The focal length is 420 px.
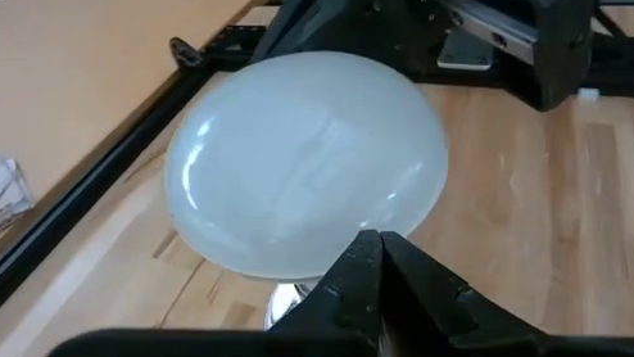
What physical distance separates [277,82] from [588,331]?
228 millimetres

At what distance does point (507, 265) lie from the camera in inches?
10.76

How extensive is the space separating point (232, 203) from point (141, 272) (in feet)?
0.757

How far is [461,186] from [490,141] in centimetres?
6.0

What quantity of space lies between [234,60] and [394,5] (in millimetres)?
386

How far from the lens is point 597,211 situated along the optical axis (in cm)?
29.0

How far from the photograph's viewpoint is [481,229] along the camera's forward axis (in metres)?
0.297

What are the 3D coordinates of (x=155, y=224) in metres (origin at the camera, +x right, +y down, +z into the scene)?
(-0.138, 0.039, 0.359)

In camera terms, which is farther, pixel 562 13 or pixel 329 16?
pixel 329 16

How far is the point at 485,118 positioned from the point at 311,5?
256mm

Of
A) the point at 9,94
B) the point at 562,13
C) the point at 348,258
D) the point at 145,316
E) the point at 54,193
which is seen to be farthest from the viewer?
the point at 9,94

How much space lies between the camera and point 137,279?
32.1 centimetres

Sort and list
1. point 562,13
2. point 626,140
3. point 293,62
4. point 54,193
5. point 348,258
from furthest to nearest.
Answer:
point 54,193 → point 626,140 → point 293,62 → point 562,13 → point 348,258

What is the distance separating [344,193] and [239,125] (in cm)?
4.4

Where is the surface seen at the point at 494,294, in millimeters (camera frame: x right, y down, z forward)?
(114, 74, 261)

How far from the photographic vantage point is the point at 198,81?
50.7 cm

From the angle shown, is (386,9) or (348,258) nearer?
(348,258)

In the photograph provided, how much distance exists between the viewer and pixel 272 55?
17.6cm

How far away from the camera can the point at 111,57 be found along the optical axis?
63.5 centimetres

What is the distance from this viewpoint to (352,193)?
0.130 m

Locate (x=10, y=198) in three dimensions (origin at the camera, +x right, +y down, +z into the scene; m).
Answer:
(-0.299, 0.019, 0.411)

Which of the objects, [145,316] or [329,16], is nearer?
[329,16]

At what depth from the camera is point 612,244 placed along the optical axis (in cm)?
27.0
